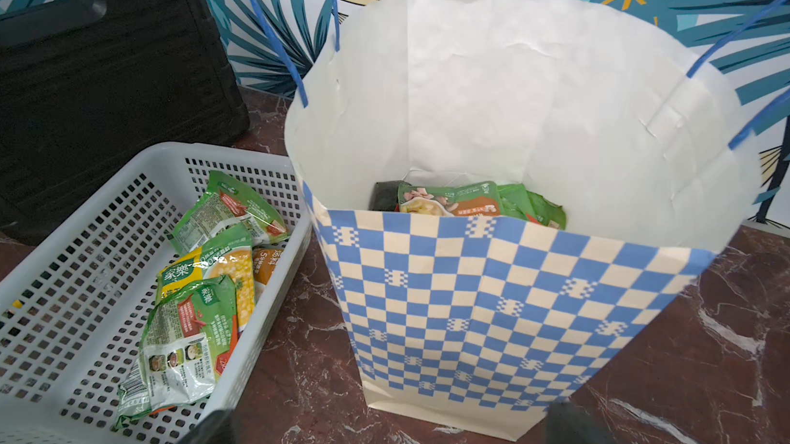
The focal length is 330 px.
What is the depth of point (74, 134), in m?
0.427
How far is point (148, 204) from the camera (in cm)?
43.9
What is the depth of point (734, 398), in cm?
34.5
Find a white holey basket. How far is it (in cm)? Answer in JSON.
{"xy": [33, 365], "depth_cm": 33.2}
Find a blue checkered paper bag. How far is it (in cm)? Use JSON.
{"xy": [544, 92], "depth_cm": 33.3}
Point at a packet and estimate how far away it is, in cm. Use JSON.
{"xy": [229, 203], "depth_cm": 46.4}
